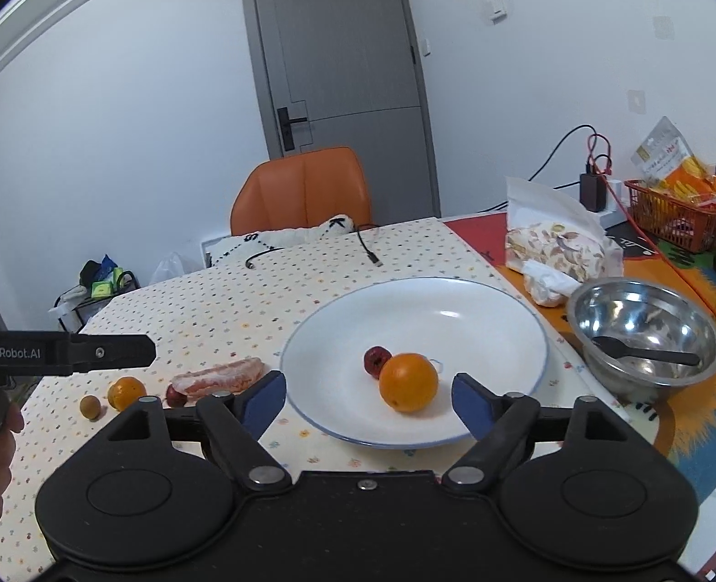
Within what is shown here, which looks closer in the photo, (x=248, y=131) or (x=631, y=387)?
(x=631, y=387)

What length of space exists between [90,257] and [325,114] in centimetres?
168.4

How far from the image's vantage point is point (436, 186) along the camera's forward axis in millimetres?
1871

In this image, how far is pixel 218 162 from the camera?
163.1 centimetres

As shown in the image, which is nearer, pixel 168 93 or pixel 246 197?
pixel 246 197

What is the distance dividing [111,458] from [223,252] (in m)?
1.02

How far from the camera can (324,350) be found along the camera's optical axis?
300 mm

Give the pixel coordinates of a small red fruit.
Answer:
(376, 360)

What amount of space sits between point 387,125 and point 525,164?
93.2cm

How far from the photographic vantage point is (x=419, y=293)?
13.29 inches

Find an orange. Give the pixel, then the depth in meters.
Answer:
(409,383), 0.220 meters

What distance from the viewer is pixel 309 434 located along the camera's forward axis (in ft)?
0.78

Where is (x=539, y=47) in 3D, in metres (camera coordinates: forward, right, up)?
(0.696, 0.524, 0.718)

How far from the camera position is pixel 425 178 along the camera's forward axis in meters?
1.85

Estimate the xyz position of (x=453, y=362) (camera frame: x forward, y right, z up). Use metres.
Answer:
(0.274, 0.080, -0.060)

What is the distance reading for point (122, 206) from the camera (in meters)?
1.60

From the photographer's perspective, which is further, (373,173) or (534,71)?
(373,173)

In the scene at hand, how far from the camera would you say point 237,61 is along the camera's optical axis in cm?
141.2

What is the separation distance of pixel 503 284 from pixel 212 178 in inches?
67.48
